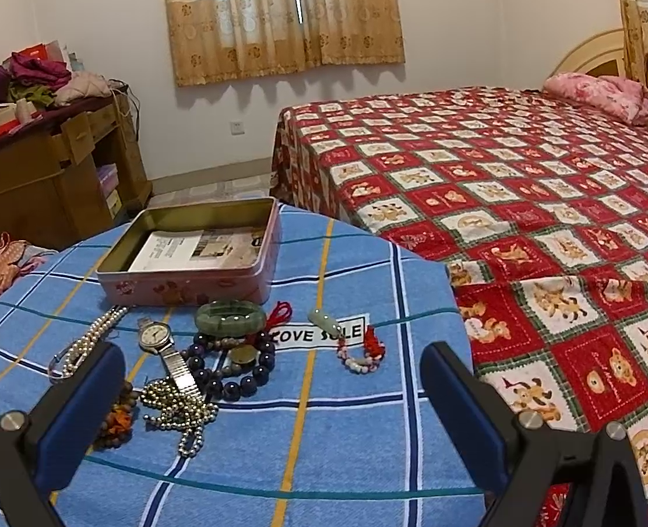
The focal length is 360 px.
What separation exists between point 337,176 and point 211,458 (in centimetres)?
56.5

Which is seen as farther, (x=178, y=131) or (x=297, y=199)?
(x=178, y=131)

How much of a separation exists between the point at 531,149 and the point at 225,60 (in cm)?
180.8

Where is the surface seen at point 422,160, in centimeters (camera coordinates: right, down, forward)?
(20.1, -20.0, 67.3)

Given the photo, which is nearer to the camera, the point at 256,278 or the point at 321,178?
the point at 256,278

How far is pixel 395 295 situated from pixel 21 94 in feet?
5.358

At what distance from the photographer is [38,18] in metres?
1.294

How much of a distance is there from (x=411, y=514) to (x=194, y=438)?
0.518 ft

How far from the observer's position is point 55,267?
0.415 meters

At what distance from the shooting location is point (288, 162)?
4.509ft

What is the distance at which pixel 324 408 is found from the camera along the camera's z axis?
0.245 metres

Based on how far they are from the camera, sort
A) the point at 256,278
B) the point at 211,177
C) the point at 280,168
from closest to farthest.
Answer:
the point at 256,278 < the point at 280,168 < the point at 211,177

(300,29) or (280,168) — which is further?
(300,29)

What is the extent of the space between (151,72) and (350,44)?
126.7cm

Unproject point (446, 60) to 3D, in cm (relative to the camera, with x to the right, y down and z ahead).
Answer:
(93.8, -141.5, 216.8)

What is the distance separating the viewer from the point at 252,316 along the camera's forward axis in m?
0.304

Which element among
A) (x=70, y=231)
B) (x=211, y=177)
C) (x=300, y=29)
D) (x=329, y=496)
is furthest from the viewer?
(x=211, y=177)

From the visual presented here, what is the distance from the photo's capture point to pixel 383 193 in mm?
578

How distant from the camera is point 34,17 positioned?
1273 mm

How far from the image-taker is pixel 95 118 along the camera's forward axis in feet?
4.313

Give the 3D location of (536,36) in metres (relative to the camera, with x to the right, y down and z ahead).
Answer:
(1.578, -1.517, 1.802)

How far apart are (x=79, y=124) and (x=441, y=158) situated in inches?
49.34

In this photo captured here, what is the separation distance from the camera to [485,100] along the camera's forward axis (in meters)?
1.330
